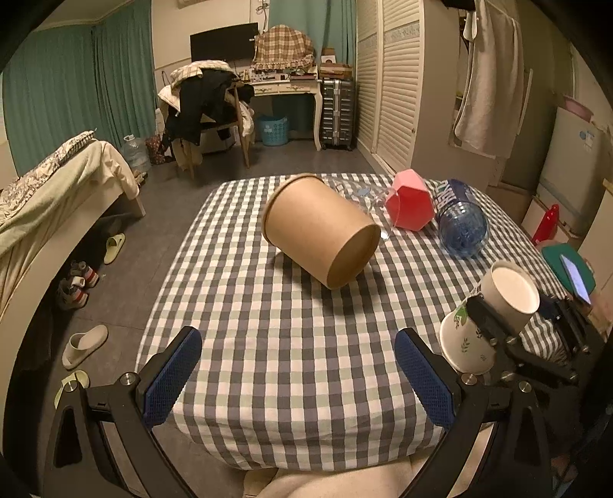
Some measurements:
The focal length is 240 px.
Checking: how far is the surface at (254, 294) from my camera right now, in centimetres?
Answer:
22.7 centimetres
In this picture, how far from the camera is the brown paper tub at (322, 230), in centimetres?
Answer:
19.0 centimetres
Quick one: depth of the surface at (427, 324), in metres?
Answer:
0.192 metres
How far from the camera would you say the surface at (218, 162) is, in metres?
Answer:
1.961 metres
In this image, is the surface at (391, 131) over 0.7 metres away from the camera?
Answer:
yep
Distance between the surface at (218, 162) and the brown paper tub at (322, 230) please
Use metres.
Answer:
2.124 metres
